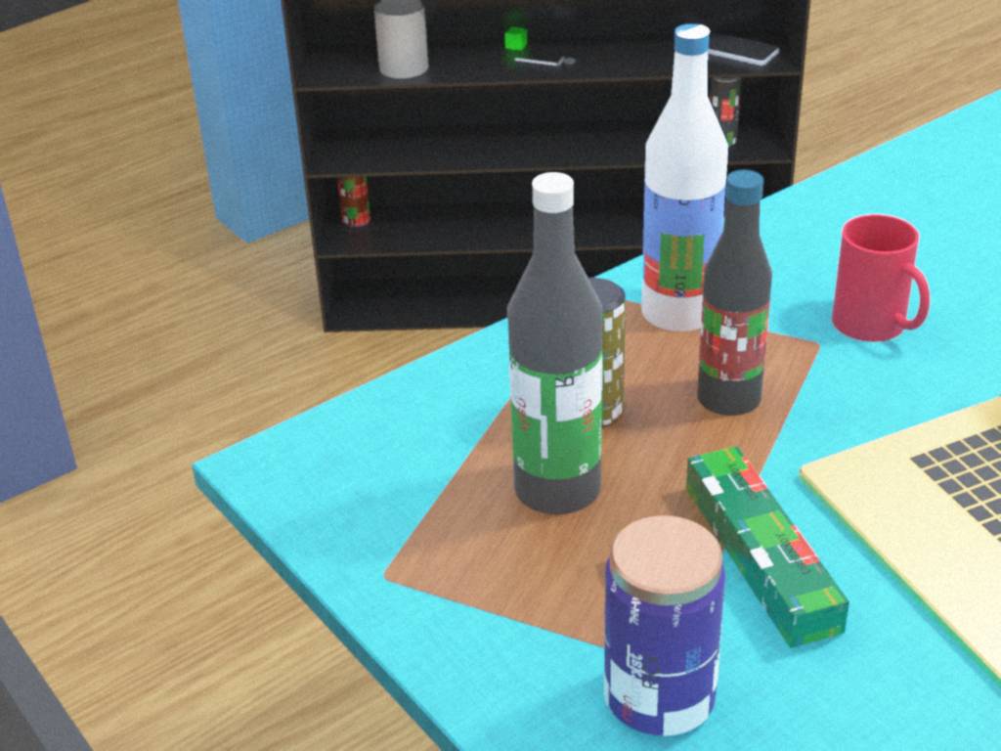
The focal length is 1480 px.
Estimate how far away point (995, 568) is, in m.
1.18
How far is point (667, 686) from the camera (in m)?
1.03
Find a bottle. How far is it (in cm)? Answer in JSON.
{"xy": [682, 192], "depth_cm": 137.6}
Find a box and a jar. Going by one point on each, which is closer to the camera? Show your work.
Box: pixel (766, 548), depth: about 116.7 cm
Jar: pixel (663, 625), depth: about 99.2 cm
Depths: 99.2 < 116.7
Answer: jar
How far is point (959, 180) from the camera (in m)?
1.69
